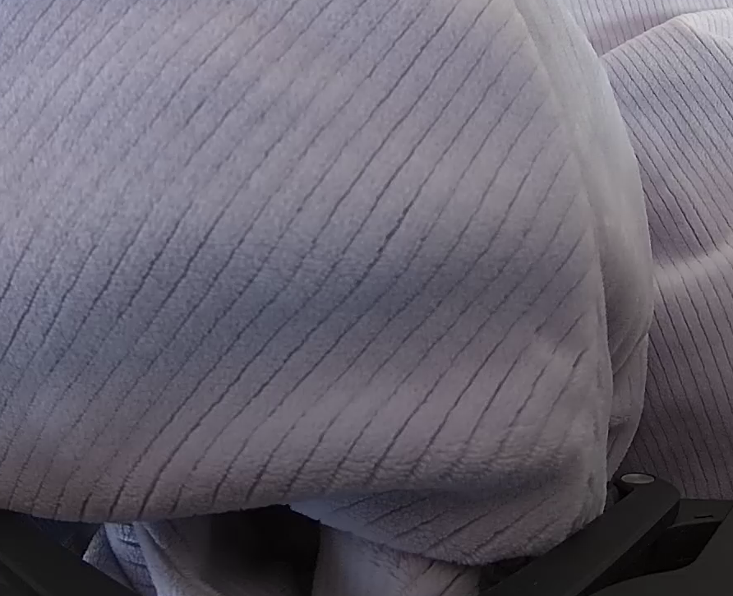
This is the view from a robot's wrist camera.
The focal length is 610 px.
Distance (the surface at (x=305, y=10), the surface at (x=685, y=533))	98 mm
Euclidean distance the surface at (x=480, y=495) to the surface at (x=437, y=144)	46 mm
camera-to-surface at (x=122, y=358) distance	69 mm
